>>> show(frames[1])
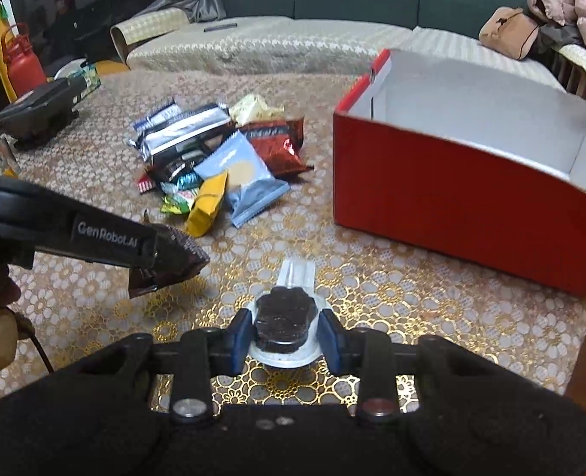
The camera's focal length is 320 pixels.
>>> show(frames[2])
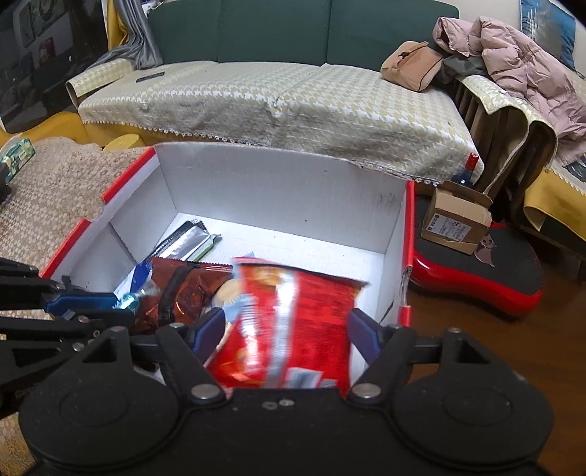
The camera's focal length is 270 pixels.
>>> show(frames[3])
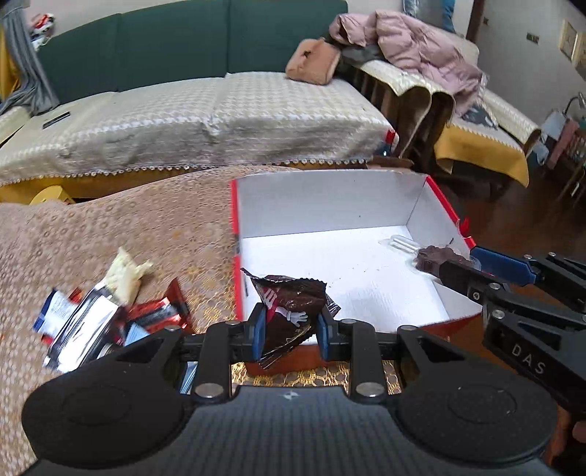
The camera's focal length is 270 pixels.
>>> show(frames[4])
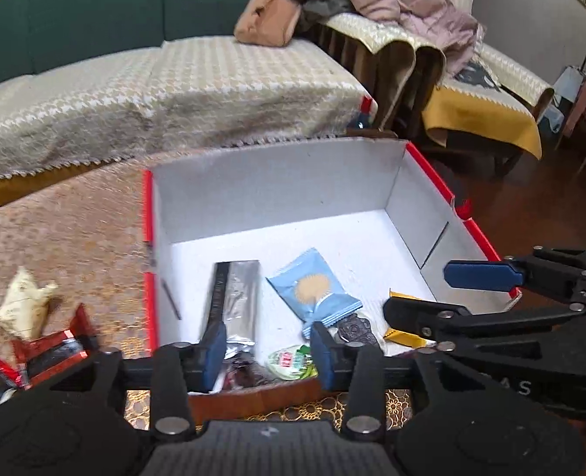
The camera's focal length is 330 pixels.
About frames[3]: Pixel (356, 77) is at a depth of 111.9 cm.
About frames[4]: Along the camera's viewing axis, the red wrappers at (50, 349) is 20.1 cm out.
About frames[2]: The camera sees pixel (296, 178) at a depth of 25.1 cm.
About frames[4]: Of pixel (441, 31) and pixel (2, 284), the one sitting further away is pixel (441, 31).
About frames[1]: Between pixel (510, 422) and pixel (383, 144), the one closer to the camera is pixel (510, 422).
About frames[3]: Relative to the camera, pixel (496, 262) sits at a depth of 14.9 cm.
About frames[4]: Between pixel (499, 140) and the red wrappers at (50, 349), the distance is 154.9 cm.
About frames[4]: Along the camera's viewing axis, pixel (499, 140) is 116.5 cm out.
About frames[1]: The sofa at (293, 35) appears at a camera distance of 97.1 cm.
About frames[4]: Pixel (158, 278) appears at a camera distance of 21.7 cm.
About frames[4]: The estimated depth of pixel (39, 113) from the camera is 67.1 cm.
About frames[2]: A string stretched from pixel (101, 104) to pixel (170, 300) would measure 140.8 cm.
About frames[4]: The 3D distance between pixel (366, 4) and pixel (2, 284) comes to 125.0 cm.
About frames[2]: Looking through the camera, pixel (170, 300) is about 19.8 cm away.
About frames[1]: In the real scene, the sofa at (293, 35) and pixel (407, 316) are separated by 108.4 cm, point to point.
